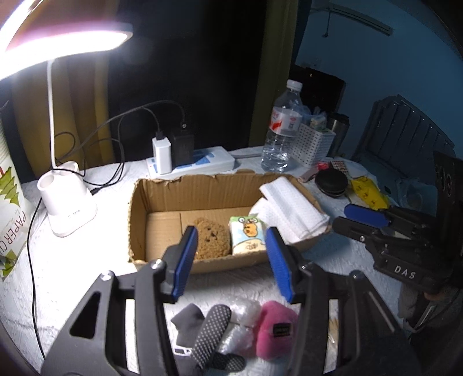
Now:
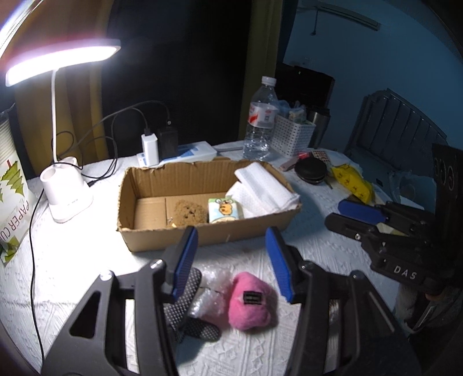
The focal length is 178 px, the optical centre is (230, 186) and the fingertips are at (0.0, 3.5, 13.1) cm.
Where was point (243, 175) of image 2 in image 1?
[269, 192]
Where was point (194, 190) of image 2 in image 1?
[213, 205]
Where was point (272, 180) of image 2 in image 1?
[301, 199]
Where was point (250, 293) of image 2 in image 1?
[280, 325]
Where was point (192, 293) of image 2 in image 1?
[221, 331]
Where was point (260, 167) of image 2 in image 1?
[288, 182]
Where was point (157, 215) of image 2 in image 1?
[172, 234]
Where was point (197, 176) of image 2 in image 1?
[217, 191]
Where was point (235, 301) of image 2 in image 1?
[264, 333]
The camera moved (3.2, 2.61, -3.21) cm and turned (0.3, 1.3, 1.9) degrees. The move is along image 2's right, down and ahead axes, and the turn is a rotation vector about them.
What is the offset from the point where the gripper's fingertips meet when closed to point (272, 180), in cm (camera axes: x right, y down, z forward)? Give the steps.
Same point in image 1: (301, 199)
Lens distortion: too large to triangulate
Estimated depth ≈ 27.8 cm
Right of the camera ≈ 6.8 cm
Down from the camera ≈ -1.0 cm
From the fingertips = (right, down, depth) − fingertips = (6.8, -1.0, 27.8) − (0.0, 3.5, 13.1) = (6.8, -4.5, 14.7) cm
Between the fingers? no
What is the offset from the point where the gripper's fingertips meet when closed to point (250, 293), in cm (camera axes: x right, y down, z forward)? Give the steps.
Same point in image 1: (280, 325)
Lens distortion: too large to triangulate
Estimated depth ≈ 17.3 cm
Right of the camera ≈ 2.3 cm
Down from the camera ≈ 12.0 cm
From the fingertips = (right, down, depth) − fingertips = (2.3, 12.0, 17.3) − (0.0, 3.5, 13.1) = (2.3, 8.5, 4.2) cm
Between the fingers? no
